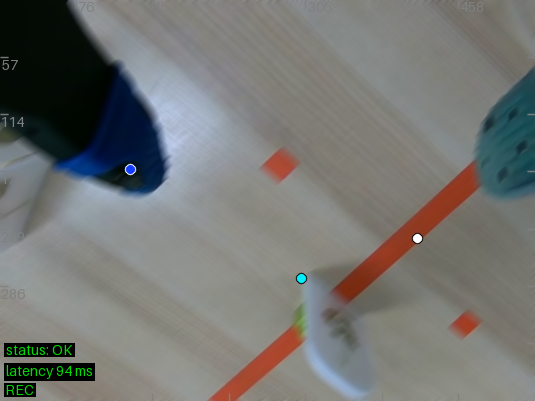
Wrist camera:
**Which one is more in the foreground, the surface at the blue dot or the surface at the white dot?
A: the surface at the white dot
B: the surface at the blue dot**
B

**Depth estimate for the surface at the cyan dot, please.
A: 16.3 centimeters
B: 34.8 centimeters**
B

